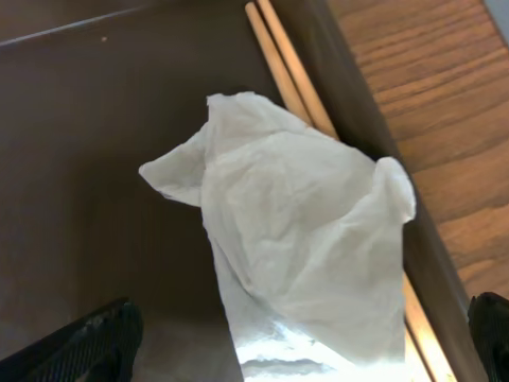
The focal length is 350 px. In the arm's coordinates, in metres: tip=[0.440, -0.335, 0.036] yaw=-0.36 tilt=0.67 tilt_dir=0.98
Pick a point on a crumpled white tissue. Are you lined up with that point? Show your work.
Crumpled white tissue: pixel (295, 233)
Going straight down, the gripper lands at: (298, 308)
Offset right in the picture ≈ -0.001 m
Offset up in the picture ≈ 0.023 m
Picture right, in the arm's axes = (cos(yaw), sin(yaw)) = (cos(-0.36), sin(-0.36)) = (0.936, -0.352)
Picture up, in the arm's axes = (-sin(yaw), cos(yaw)) = (0.352, 0.936)
Move = offset right × picture right + offset up × picture up = -0.001 × (0.936, -0.352) + 0.023 × (0.352, 0.936) = (0.007, 0.022) m
Goal = tip + move = (0.440, -0.335) + (0.007, 0.022) = (0.447, -0.313) m
Distance to move = √(0.007² + 0.022²) = 0.023 m
Lined up (within 0.02 m)? 0.023 ≥ 0.02, so no
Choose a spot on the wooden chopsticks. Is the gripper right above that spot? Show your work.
Wooden chopsticks: pixel (282, 64)
Going straight down, the gripper lands at: (298, 308)
Offset right in the picture ≈ -0.005 m
Offset up in the picture ≈ 0.092 m
Picture right, in the arm's axes = (cos(yaw), sin(yaw)) = (cos(-0.36), sin(-0.36)) = (0.936, -0.352)
Picture up, in the arm's axes = (-sin(yaw), cos(yaw)) = (0.352, 0.936)
Move = offset right × picture right + offset up × picture up = -0.005 × (0.936, -0.352) + 0.092 × (0.352, 0.936) = (0.028, 0.088) m
Goal = tip + move = (0.440, -0.335) + (0.028, 0.088) = (0.468, -0.247) m
Distance to move = √(0.028² + 0.088²) = 0.092 m
Lined up (within 0.02 m)? 0.092 ≥ 0.02, so no
